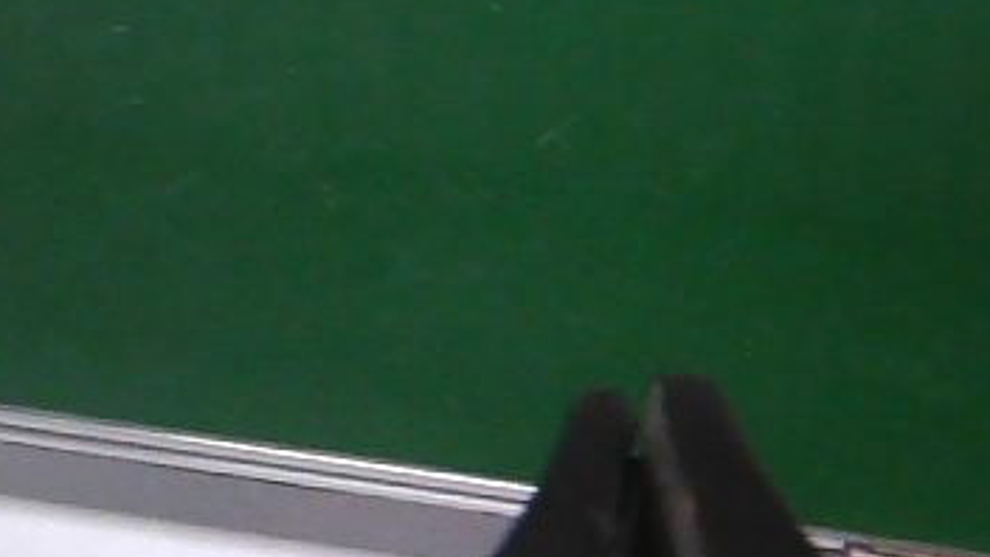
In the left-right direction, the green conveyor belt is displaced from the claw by 9.3 centimeters left.
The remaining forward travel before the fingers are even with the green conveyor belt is 20.3 centimeters.
